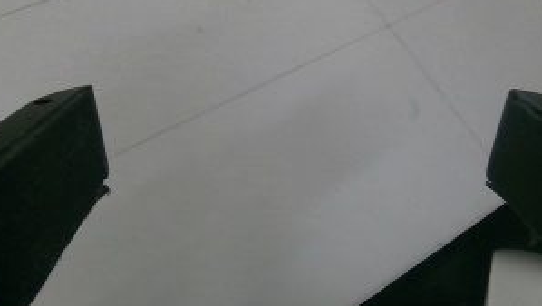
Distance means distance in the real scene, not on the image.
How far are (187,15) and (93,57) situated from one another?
0.05 meters

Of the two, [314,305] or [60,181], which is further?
[314,305]

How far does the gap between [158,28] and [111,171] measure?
0.08 m

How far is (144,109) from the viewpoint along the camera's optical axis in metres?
0.18

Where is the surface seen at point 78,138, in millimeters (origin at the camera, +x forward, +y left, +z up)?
(80, 39, 3)

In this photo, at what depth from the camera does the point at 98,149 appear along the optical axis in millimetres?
88

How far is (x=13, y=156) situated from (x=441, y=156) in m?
0.18

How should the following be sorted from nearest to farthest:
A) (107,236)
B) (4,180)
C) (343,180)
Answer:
(4,180) → (107,236) → (343,180)

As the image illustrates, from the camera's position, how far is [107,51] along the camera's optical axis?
188 millimetres

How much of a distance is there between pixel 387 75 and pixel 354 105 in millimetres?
27

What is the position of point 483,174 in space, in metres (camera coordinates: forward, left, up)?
(0.191, -0.103, -0.010)

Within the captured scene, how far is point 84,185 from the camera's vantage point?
83mm

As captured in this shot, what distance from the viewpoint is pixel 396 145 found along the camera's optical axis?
0.19 meters

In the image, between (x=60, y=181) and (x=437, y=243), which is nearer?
(x=60, y=181)

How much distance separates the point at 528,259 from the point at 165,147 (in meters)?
0.18

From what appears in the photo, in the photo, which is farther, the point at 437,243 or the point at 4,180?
the point at 437,243

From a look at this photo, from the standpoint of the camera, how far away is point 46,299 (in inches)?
5.93

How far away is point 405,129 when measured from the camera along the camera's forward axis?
0.636 ft

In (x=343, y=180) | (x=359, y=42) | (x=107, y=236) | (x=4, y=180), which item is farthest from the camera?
(x=359, y=42)

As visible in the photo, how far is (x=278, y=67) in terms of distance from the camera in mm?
196

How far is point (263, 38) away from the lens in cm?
20.1

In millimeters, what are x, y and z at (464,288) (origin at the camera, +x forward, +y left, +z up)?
(177, -86, -60)

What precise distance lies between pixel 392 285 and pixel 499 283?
0.07 metres
